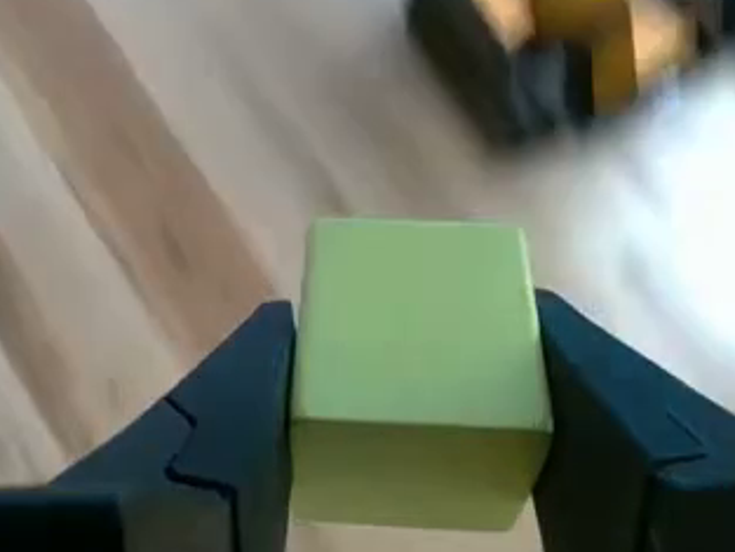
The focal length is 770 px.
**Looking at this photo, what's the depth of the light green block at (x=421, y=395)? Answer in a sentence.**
It's about 0.085 meters away.

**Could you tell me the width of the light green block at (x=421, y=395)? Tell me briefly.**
Around 0.028 meters, I'd say.

